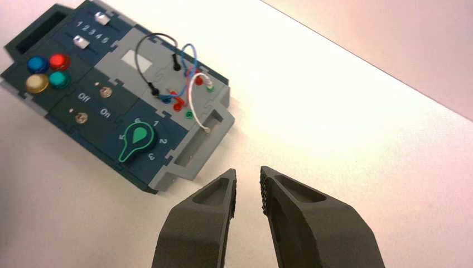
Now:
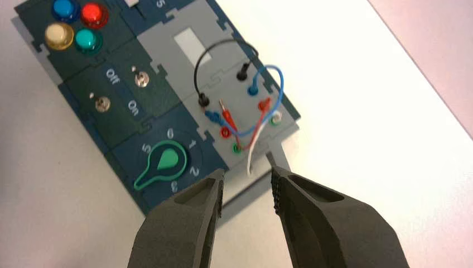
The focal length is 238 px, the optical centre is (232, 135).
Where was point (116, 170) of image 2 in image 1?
[104, 159]
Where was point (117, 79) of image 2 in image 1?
[88, 98]
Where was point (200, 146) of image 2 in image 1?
[161, 122]
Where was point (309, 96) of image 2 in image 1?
[239, 74]
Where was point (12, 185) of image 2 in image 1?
[24, 219]
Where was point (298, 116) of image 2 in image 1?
[226, 80]
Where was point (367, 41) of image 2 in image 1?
[267, 24]
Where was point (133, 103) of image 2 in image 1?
[104, 109]
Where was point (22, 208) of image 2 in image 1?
[36, 235]
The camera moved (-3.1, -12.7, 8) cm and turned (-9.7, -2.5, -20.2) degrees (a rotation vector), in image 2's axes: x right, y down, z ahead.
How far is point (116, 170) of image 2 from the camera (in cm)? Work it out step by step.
In image 1: (104, 159)
Lens distortion: small
With the camera's turn undone = (104, 159) rotated by (9.7, 2.5, 20.2) degrees = (122, 76)
Disparity in y = 76 - 170 = -94 px
Pixels from centre = 76 - 135 = -59 px
Depth = (focal length · move down - pixels from centre · move ahead) / disparity = (238 · (-12.7) - (-59) · 8) / (-94) = (-3022.6 - (-472)) / (-94) = -2550.6 / (-94) = 27.1 cm
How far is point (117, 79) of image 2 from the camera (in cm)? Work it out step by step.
In image 1: (88, 98)
Lens distortion: small
With the camera's turn undone = (88, 98) rotated by (9.7, 2.5, 20.2) degrees = (123, 9)
Disparity in y = 9 - 79 = -70 px
Pixels from centre = 9 - 135 = -126 px
Depth = (focal length · move down - pixels from centre · move ahead) / disparity = (238 · (-12.7) - (-126) · 8) / (-70) = (-3022.6 - (-1008)) / (-70) = -2014.6 / (-70) = 28.8 cm
